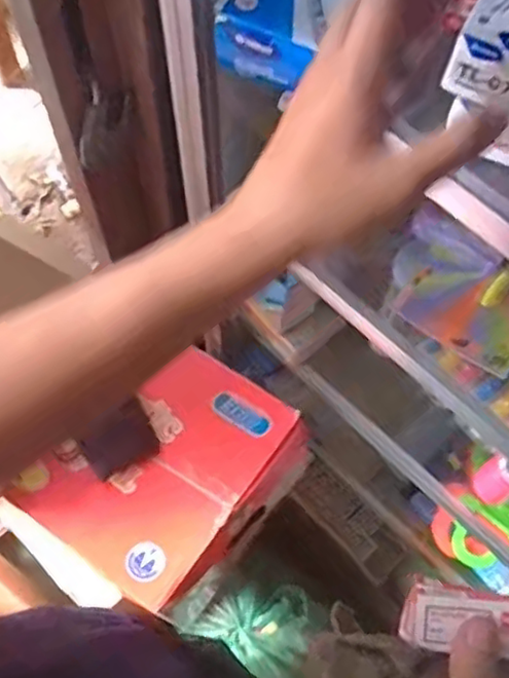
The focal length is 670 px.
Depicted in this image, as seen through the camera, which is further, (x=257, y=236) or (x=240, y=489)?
(x=240, y=489)

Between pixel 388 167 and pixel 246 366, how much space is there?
741 mm

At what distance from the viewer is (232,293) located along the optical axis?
320mm

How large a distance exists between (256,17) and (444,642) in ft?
1.233

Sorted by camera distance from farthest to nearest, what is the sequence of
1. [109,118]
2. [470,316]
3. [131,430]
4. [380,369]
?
[380,369]
[131,430]
[109,118]
[470,316]

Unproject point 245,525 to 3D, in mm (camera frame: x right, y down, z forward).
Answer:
(-12, 230, 796)

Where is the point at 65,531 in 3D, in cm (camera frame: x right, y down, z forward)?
(-22.4, 22.8, 76.2)

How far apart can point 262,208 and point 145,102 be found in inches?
18.62

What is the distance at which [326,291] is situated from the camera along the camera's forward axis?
0.707 metres

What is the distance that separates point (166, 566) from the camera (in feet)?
2.413

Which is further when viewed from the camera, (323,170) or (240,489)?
(240,489)

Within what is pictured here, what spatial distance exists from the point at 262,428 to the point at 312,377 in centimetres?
9.5

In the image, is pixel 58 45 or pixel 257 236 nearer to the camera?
pixel 257 236

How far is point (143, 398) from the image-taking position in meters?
0.833

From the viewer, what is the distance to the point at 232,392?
2.735 ft

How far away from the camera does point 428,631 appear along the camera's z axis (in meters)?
0.305

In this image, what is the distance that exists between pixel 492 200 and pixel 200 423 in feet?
1.583

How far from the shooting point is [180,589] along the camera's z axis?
2.416 ft

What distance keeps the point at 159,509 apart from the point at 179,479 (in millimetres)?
43

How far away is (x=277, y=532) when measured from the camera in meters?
1.274

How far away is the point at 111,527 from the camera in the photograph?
2.520 ft

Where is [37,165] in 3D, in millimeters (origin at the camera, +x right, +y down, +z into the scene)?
(-564, -440, 1808)

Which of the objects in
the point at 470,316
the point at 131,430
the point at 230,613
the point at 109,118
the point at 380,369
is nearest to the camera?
the point at 470,316
